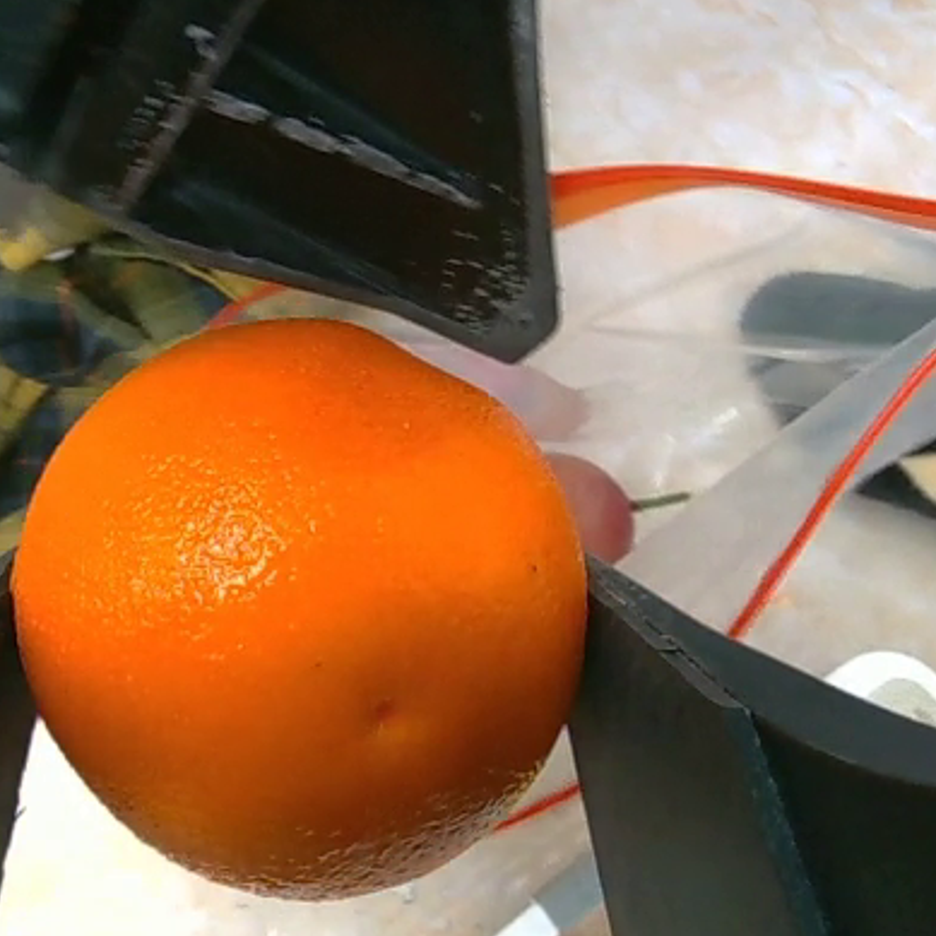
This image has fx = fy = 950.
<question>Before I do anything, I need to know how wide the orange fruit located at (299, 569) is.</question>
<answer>7.1 cm.</answer>
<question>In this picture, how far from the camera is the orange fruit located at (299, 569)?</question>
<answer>9.9 cm.</answer>
